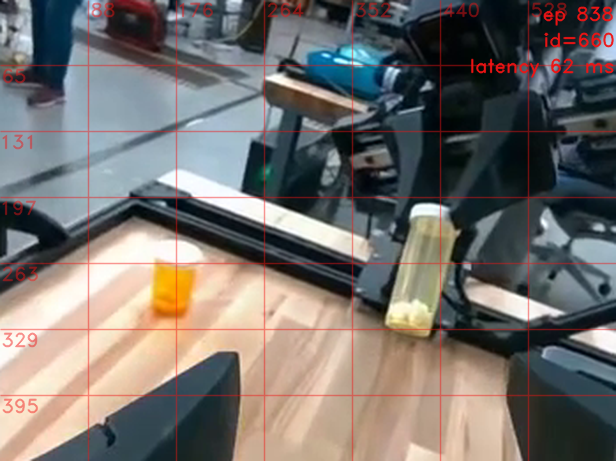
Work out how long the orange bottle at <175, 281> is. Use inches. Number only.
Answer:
3.0
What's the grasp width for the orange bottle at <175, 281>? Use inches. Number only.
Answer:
1.7
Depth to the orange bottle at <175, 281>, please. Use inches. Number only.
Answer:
22.5
